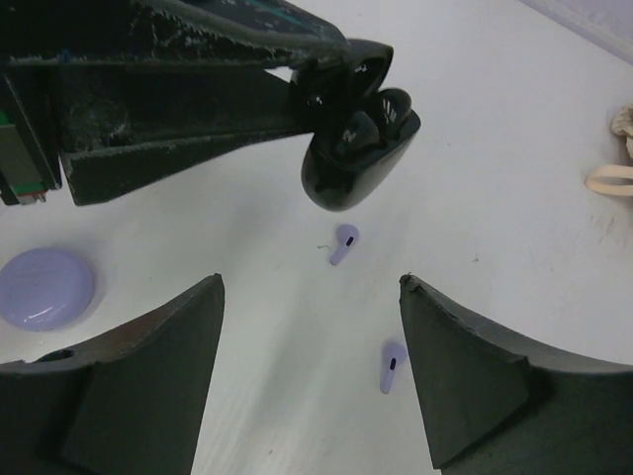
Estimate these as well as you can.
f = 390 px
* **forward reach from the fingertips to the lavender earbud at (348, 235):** 96 millimetres
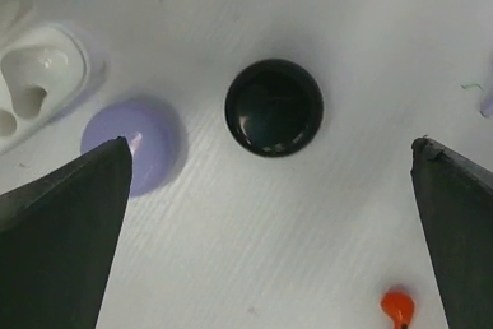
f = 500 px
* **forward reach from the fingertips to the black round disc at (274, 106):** 63 millimetres
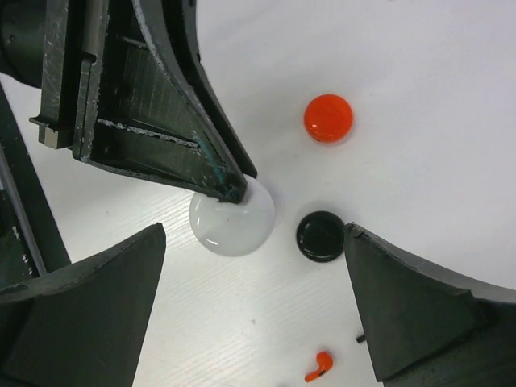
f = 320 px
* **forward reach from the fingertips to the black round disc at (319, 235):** 73 millimetres
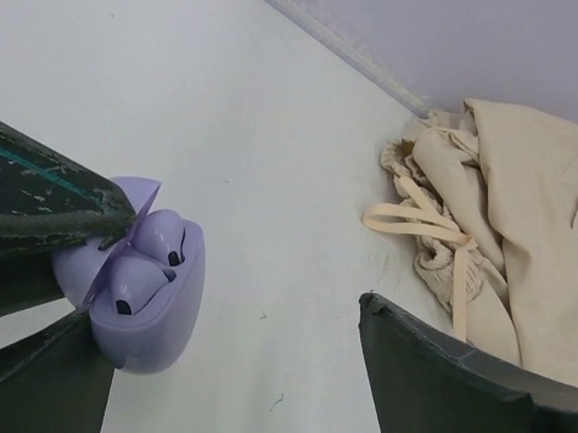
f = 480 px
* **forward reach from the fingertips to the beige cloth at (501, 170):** 263 millimetres
